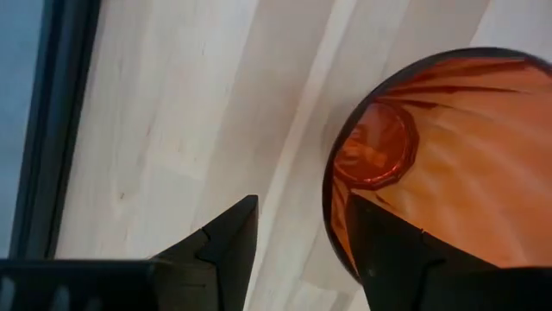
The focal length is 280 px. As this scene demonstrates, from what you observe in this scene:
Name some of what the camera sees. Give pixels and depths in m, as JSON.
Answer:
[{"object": "tumbler", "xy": [431, 164], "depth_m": 0.197}]

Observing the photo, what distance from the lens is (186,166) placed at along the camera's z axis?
8.35 inches

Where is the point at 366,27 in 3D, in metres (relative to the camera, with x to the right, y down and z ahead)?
(0.061, -0.090, 0.190)

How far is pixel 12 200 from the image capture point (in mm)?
214

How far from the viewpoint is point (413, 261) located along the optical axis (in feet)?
0.21

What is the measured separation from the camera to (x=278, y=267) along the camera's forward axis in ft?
0.74

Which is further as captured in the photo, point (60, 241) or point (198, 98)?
point (60, 241)

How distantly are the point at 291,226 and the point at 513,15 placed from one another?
21.2 centimetres

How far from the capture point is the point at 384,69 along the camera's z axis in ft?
0.64

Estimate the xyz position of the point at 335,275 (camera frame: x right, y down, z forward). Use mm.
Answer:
(46, 95, 227)

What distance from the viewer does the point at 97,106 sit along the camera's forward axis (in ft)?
0.67

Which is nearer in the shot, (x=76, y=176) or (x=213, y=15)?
(x=213, y=15)

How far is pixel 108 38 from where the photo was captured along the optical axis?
0.19m

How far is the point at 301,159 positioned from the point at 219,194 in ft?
0.23

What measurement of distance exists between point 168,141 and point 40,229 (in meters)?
0.12

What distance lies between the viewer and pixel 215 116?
0.20m

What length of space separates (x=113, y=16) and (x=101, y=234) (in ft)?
0.55

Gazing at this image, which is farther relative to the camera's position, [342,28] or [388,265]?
[342,28]
